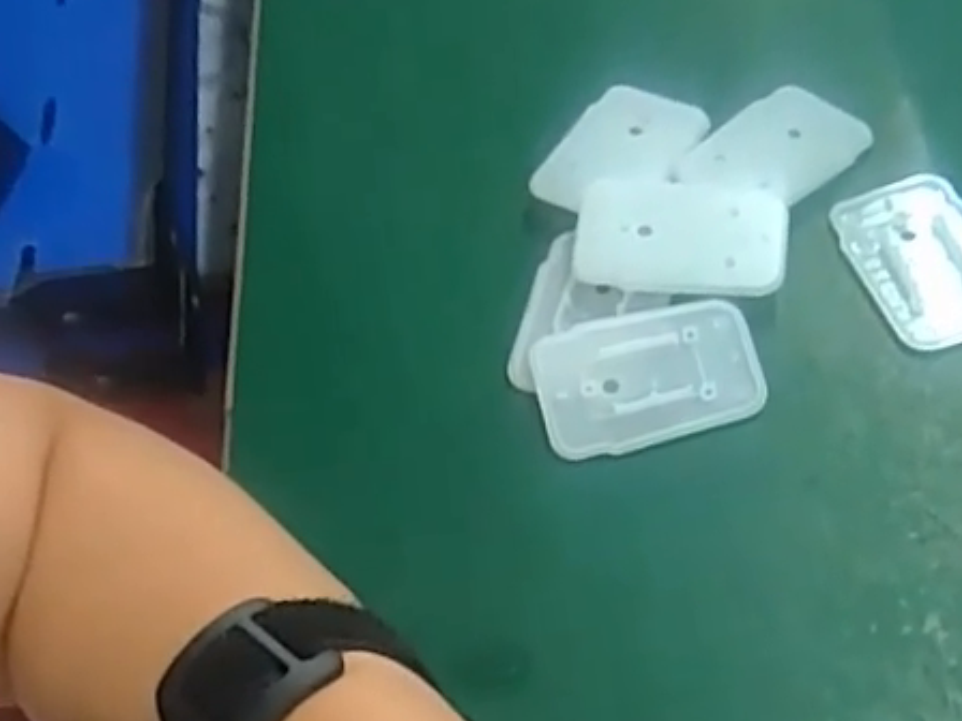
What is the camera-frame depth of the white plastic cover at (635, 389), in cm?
38.2
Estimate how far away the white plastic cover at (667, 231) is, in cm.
40.8
